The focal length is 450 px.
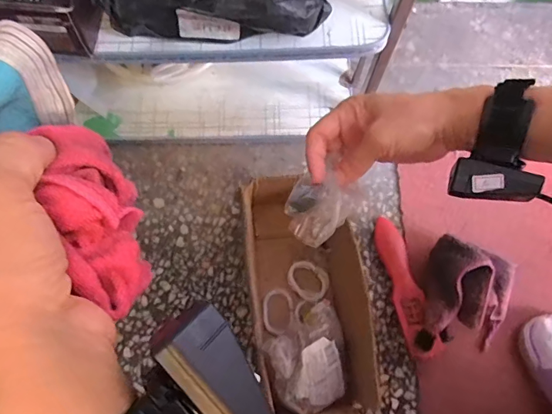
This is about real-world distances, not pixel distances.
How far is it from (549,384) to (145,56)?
1.940ft

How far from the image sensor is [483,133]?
0.38 metres

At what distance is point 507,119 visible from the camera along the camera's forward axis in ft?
1.20

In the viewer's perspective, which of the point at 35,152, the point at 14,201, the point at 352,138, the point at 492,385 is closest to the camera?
the point at 14,201

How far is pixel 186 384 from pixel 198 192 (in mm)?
493

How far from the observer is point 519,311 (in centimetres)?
58.8

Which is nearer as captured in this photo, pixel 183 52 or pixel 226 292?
pixel 183 52

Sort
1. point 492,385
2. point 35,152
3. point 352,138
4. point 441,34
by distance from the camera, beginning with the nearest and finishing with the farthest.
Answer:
1. point 35,152
2. point 352,138
3. point 492,385
4. point 441,34

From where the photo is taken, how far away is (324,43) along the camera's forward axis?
17.51 inches

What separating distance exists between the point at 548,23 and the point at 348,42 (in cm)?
51.8

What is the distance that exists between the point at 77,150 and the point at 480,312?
493 millimetres

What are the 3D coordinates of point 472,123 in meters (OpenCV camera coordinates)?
(0.166, -0.070, 0.378)

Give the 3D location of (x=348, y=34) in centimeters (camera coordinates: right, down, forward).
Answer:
(7.2, -17.1, 44.6)

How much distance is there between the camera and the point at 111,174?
0.22m

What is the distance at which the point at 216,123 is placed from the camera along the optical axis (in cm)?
64.0

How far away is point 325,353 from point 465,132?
0.28 meters

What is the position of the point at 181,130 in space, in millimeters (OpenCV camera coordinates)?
(-132, -107, 627)

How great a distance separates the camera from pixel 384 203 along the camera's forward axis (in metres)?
0.64

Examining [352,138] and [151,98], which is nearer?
[352,138]

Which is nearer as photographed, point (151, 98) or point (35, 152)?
point (35, 152)

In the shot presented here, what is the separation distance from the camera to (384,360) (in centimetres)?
57.5

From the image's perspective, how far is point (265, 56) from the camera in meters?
0.45

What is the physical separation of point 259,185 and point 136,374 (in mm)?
281
